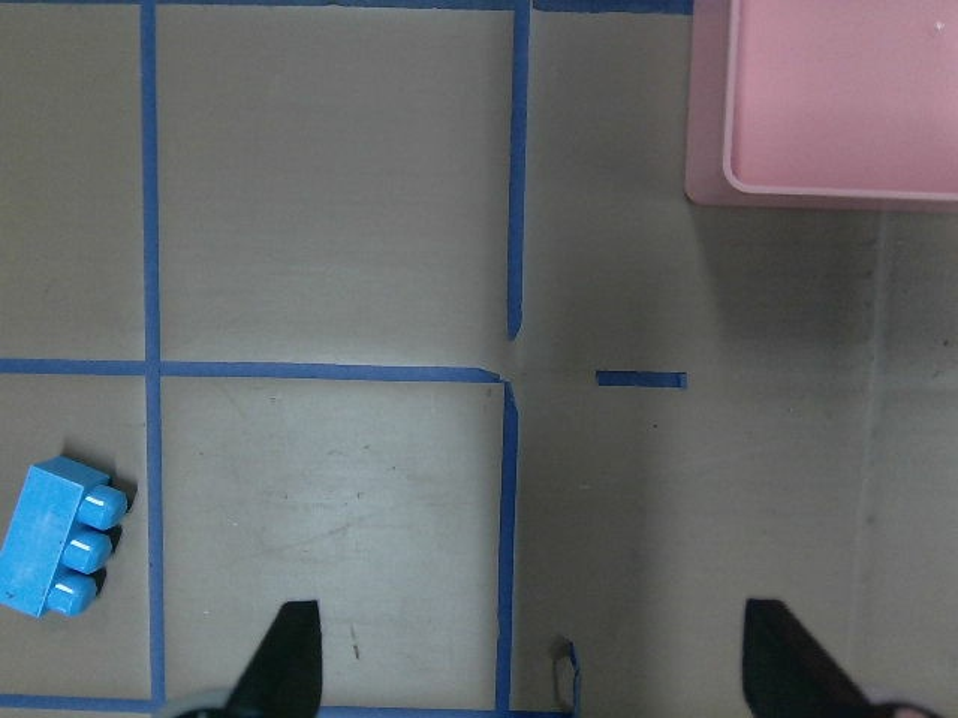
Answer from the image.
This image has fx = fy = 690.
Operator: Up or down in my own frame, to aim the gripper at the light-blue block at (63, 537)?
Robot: Down
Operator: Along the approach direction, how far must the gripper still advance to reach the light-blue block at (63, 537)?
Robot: Approx. 0.274 m
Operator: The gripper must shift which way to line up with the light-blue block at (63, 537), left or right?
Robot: Left
